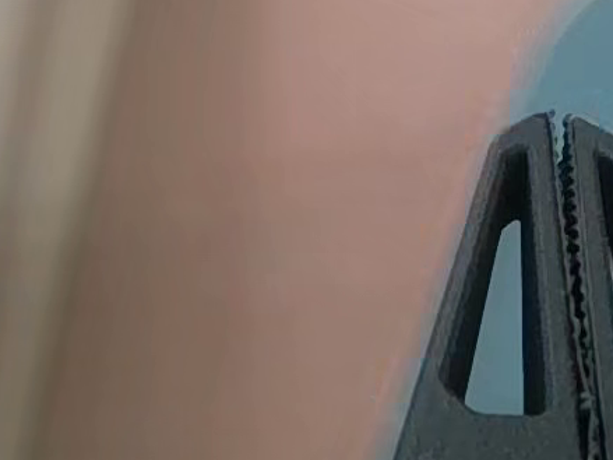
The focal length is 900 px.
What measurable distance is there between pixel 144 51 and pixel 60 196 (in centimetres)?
10.8

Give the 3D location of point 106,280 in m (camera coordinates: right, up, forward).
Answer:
(-0.112, -0.028, 0.551)

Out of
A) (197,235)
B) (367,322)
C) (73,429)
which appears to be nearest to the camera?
(367,322)

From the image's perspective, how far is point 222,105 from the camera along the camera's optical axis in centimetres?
44.8

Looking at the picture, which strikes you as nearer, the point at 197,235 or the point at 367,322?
the point at 367,322

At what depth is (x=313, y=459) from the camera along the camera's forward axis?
41.4cm

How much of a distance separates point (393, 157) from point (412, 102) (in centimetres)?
2.4

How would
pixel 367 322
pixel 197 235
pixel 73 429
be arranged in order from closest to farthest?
pixel 367 322 < pixel 197 235 < pixel 73 429

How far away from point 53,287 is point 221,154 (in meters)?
0.189

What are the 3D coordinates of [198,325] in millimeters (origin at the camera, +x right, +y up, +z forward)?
(-52, -48, 478)

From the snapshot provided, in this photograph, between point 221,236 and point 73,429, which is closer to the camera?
point 221,236

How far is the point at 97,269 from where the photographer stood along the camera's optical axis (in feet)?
1.836

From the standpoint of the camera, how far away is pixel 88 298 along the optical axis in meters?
0.571

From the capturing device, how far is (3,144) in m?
0.486

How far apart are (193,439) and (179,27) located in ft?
0.700

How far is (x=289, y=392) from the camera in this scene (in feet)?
1.389

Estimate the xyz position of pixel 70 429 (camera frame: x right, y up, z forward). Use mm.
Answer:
(-144, -124, 602)

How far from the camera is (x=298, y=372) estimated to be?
0.418 metres

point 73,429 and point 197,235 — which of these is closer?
point 197,235

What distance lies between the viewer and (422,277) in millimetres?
349

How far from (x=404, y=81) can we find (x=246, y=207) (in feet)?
0.393

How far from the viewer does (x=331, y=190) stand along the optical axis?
1.274ft

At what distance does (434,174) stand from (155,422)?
256 millimetres
